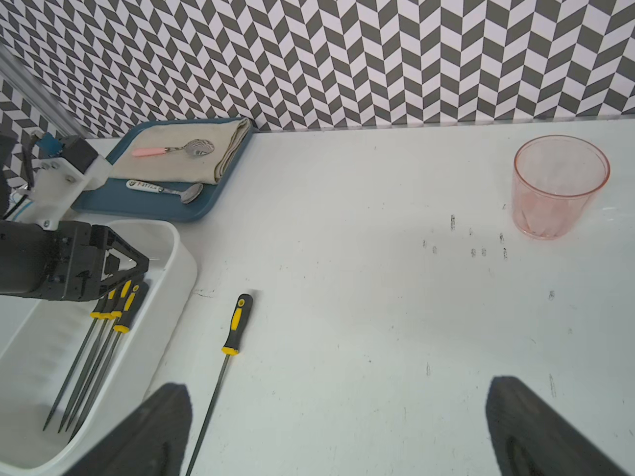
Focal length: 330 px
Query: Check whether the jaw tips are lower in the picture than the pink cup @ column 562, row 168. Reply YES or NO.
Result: YES
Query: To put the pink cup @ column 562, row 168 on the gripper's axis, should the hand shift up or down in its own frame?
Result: down
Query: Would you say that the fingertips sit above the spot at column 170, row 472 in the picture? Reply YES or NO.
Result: YES
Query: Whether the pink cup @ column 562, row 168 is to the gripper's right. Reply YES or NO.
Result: YES
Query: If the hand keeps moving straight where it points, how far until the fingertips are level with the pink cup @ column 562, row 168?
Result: 246 mm
